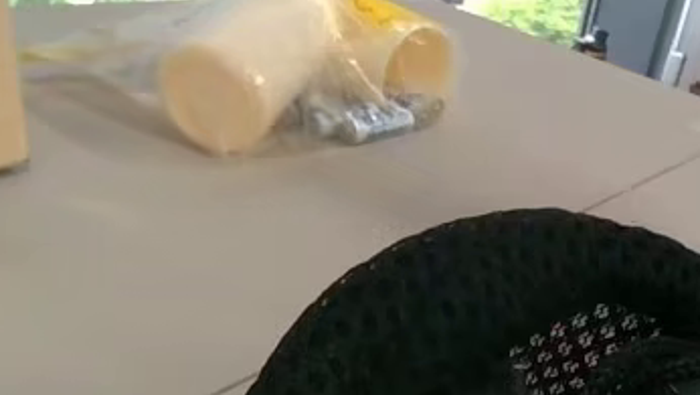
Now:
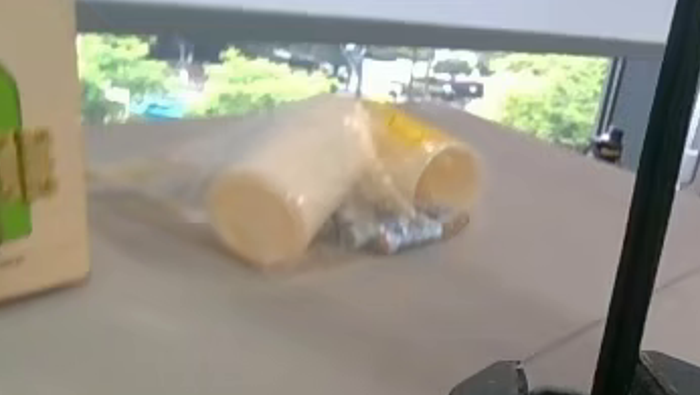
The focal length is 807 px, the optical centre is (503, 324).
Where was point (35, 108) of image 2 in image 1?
out of view
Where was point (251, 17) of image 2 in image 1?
out of view
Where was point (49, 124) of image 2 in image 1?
out of view
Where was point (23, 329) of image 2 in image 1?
out of view
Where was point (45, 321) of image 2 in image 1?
out of view
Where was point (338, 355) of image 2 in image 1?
[303, 244]
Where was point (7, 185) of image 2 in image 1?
out of view
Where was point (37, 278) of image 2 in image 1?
out of view
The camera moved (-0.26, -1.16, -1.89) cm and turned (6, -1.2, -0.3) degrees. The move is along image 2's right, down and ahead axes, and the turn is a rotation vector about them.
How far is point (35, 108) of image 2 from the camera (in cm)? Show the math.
Same point in image 1: out of view, so can't triangulate
Depth by eye ≈ 29.0 cm
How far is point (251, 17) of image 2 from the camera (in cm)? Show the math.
Same point in image 1: out of view, so can't triangulate
Depth by eye ≈ 79.4 cm
